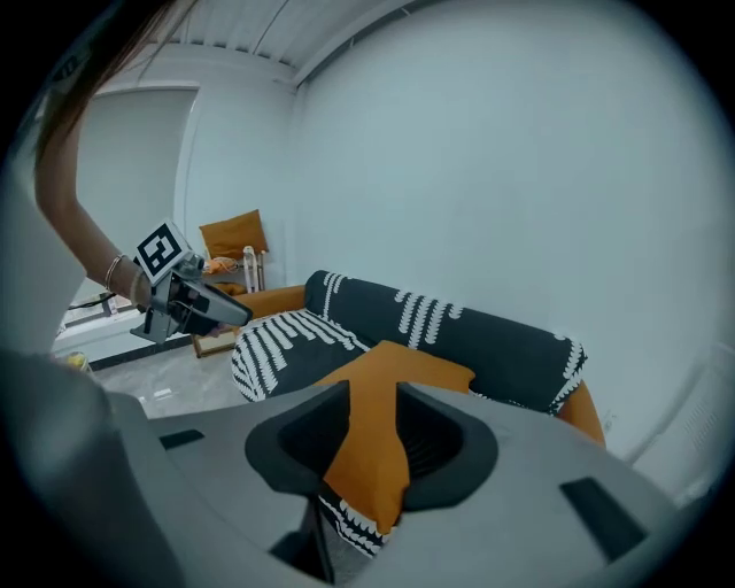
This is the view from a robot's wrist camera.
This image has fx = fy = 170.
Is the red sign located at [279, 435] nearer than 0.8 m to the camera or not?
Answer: I'd need a view that shows the red sign, and this one doesn't.
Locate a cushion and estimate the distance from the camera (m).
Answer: [385, 386], 0.45 m
